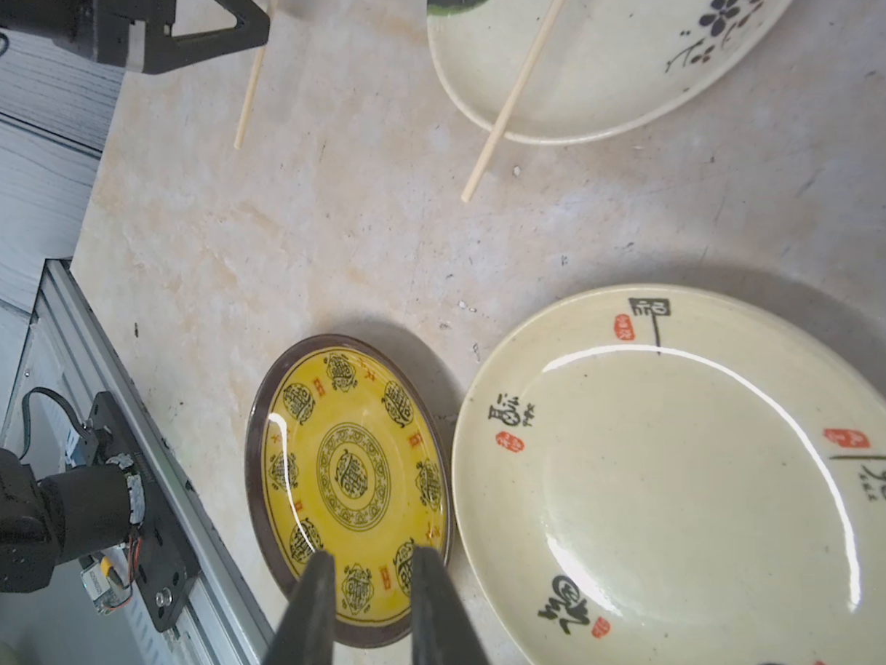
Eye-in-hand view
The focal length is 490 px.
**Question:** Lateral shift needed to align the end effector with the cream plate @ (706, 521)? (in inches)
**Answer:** 4.6 to the right

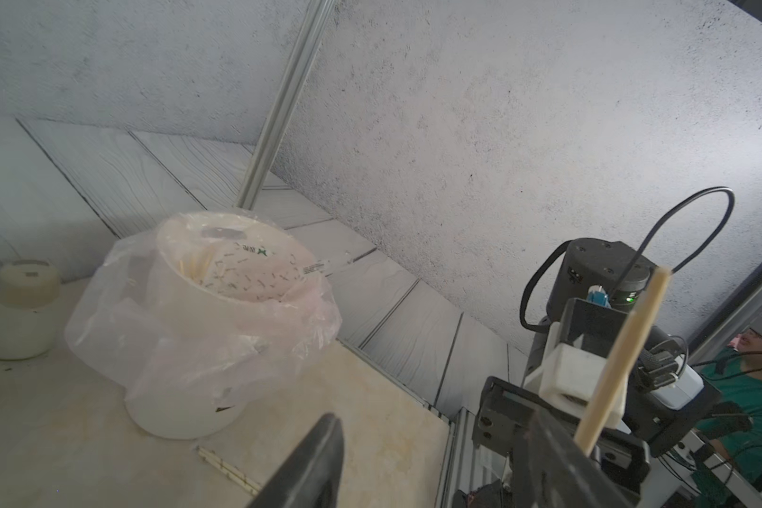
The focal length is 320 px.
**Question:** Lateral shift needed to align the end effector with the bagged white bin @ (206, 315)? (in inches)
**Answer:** 9.2 to the left

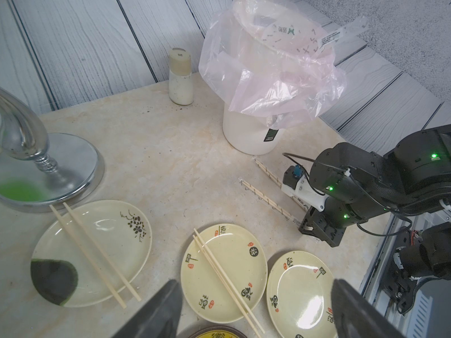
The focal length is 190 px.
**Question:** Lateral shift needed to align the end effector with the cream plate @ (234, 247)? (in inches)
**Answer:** 1.3 to the left

